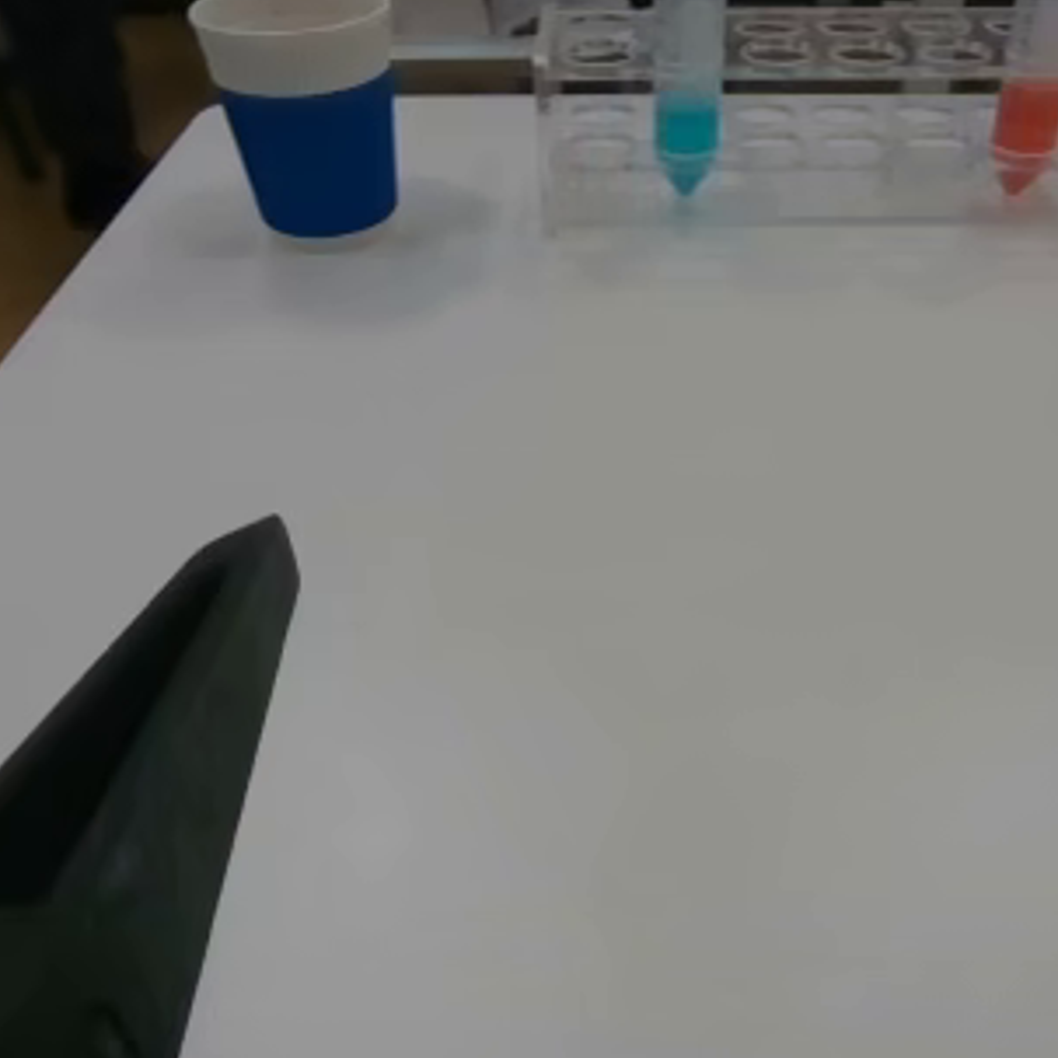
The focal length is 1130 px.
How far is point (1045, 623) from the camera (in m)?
0.323
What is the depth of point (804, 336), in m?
0.436
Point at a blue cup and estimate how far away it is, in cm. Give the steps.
Position in the image: (298, 141)
Edge pixels: (229, 113), (392, 106)
Apparent size = √((392 − 229)² + (113 − 106)²) = 163 px
Actual size ≈ 6.5 cm
Distance = focal length × actual size ÷ apparent size = 1130 × 6.5 ÷ 163 = 45.1 cm
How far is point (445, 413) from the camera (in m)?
0.398
